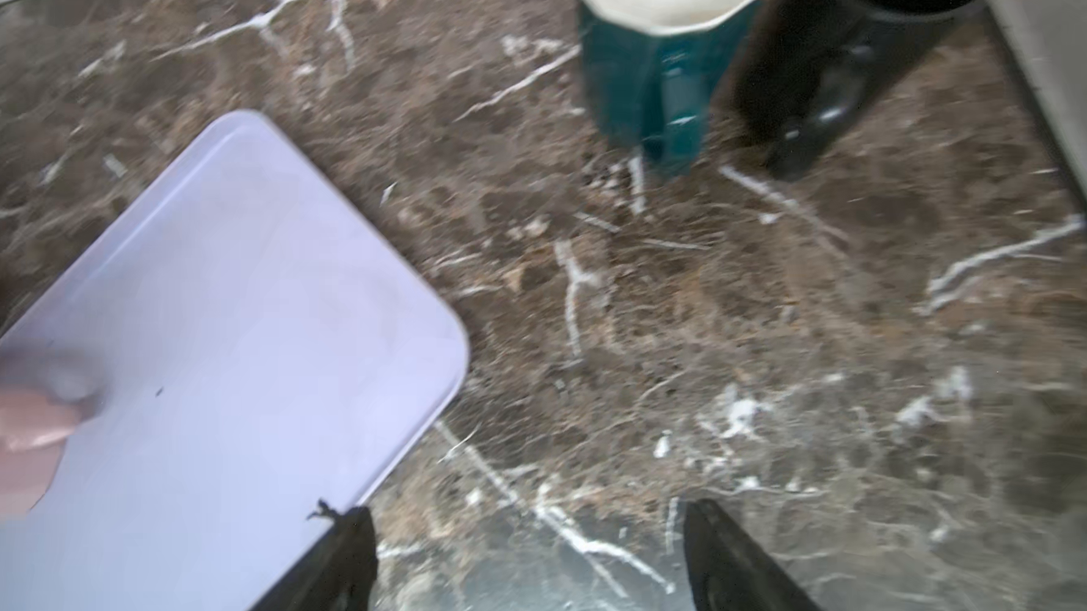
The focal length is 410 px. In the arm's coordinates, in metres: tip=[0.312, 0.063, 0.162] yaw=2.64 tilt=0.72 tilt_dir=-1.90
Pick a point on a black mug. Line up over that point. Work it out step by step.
Black mug: pixel (868, 22)
Spot straight below the gripper: (569, 448)
Offset right in the image ~ 0.136 m
Offset up in the image ~ 0.168 m
Image right, in the arm's axes = (cos(yaw), sin(yaw)) = (cos(2.64), sin(2.64)) = (-0.877, 0.481)
Image up, in the arm's axes = (-sin(yaw), cos(yaw)) = (-0.481, -0.877)
Move = offset right * image right + offset up * image up = 0.136 * (-0.877, 0.481) + 0.168 * (-0.481, -0.877) = (-0.200, -0.082) m
Target = tip + move = (0.312, 0.063) + (-0.200, -0.082) = (0.112, -0.019) m
Distance to move = sqrt((-0.200)**2 + (-0.082)**2) = 0.216 m
Already lined up (within 0.02 m)? 0.216 >= 0.02, so no
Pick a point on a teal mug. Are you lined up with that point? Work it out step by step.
Teal mug: pixel (658, 41)
Spot straight below the gripper: (569, 448)
Offset right in the image ~ 0.047 m
Offset up in the image ~ 0.156 m
Image right, in the arm's axes = (cos(yaw), sin(yaw)) = (cos(2.64), sin(2.64)) = (-0.877, 0.481)
Image up, in the arm's axes = (-sin(yaw), cos(yaw)) = (-0.481, -0.877)
Move = offset right * image right + offset up * image up = 0.047 * (-0.877, 0.481) + 0.156 * (-0.481, -0.877) = (-0.116, -0.114) m
Target = tip + move = (0.312, 0.063) + (-0.116, -0.114) = (0.196, -0.051) m
Distance to move = sqrt((-0.116)**2 + (-0.114)**2) = 0.163 m
Lined up (within 0.02 m)? 0.163 >= 0.02, so no
